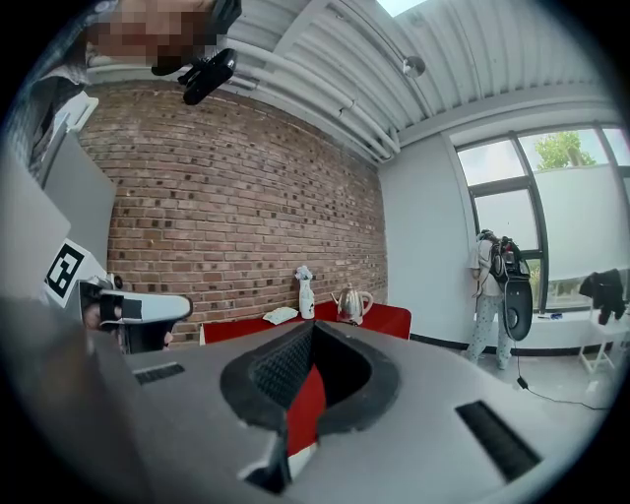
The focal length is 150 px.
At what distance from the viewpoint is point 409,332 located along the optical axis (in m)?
0.928

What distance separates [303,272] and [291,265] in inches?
4.55

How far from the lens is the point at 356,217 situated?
160.4 cm

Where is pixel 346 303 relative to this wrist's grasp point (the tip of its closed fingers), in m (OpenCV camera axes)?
(0.194, 0.258, 0.708)

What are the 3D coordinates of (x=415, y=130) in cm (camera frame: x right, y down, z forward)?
(136.6, -160.2, 144.7)

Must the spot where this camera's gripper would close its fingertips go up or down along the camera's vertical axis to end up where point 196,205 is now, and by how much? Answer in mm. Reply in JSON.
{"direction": "up", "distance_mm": 311}

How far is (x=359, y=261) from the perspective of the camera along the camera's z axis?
1.582 meters

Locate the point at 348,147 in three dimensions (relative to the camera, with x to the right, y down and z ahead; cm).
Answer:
(44.2, -130.4, 165.6)

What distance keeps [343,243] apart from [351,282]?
0.409 meters

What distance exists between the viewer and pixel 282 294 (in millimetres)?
1017

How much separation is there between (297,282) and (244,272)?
1.305 ft

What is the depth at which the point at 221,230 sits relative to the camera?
80.7 centimetres

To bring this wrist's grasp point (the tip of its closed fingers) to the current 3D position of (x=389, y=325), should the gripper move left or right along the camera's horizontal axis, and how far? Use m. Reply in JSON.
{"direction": "right", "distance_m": 0.436}

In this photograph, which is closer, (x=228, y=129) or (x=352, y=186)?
(x=228, y=129)

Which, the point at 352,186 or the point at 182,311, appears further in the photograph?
the point at 352,186

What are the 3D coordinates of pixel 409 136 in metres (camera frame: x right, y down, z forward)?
(1.301, -1.539, 1.526)

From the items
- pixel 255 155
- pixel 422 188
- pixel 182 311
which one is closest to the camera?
pixel 182 311

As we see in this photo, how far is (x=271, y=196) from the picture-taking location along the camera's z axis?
1011 mm

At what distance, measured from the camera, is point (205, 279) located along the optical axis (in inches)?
28.79

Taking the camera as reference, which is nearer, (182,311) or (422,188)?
(182,311)

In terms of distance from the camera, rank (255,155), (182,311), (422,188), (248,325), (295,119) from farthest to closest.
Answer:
1. (422,188)
2. (295,119)
3. (255,155)
4. (248,325)
5. (182,311)

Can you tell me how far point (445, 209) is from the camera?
138.8 cm

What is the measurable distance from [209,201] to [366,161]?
2.021 m

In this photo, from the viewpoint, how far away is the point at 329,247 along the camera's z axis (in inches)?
51.87

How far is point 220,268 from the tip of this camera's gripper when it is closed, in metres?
0.875

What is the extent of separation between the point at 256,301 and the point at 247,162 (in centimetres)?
95.2

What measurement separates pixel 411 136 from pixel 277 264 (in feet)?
7.617
